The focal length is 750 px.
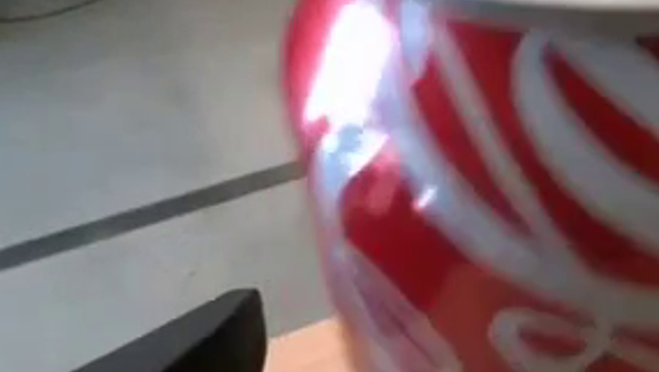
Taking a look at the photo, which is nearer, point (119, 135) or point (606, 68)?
point (606, 68)

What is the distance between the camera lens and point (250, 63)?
87.36 inches

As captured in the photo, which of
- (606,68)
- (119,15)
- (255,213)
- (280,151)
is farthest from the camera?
(119,15)

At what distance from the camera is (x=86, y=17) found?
8.415 ft

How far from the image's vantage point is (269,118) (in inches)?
78.64

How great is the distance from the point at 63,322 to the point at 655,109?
1628 mm

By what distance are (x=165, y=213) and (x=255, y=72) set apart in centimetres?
57.3

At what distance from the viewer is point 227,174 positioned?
6.056ft

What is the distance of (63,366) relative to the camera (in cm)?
149.8

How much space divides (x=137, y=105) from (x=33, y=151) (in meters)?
0.274

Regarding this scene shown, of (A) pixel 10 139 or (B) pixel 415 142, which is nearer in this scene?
(B) pixel 415 142

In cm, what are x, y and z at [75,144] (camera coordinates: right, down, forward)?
(-61.6, -10.3, 203.9)

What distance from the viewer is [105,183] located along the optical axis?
1.897m

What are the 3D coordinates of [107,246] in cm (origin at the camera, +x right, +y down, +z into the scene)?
(-46.0, 12.9, 173.1)

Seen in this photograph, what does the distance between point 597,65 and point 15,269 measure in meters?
1.791

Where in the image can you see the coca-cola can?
[602, 199]

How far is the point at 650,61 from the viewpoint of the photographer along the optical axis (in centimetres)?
6.5

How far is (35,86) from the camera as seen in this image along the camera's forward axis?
228.2 cm
